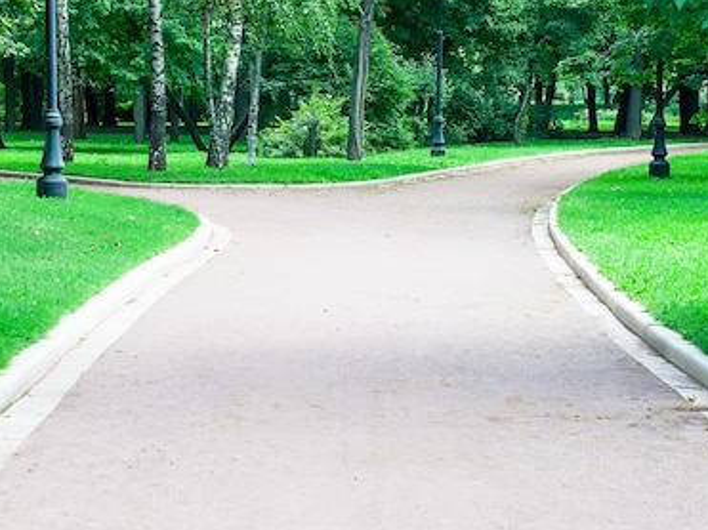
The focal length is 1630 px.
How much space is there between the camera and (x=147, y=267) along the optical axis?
16.7 metres

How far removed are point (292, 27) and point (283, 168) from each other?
335 cm

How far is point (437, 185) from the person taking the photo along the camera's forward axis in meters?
34.2

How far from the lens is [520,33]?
6552 centimetres

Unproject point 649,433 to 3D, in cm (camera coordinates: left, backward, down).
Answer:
(-159, -877, 90)

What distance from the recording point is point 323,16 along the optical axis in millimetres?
35947

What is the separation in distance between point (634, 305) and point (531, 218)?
39.8 ft

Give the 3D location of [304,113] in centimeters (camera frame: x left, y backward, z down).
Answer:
(146, -4787, -448)

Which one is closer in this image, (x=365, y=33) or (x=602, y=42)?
(x=365, y=33)

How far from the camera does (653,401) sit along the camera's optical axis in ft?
32.1

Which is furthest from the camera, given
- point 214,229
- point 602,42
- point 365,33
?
point 602,42

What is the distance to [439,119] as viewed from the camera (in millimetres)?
44917

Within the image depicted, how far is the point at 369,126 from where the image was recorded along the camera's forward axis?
174 feet

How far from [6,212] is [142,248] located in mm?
3390

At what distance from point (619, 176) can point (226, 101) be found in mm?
9412

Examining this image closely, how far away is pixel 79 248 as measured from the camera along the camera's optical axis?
1760cm

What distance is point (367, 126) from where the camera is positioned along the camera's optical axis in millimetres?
52872

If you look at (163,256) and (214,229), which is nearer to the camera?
(163,256)

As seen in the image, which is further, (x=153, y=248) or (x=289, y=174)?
(x=289, y=174)

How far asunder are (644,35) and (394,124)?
13.2 m

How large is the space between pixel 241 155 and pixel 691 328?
39366 mm

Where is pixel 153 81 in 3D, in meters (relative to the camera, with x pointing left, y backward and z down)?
(4.41, -35.66, -4.06)

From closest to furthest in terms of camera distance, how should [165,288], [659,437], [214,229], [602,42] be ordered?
1. [659,437]
2. [165,288]
3. [214,229]
4. [602,42]
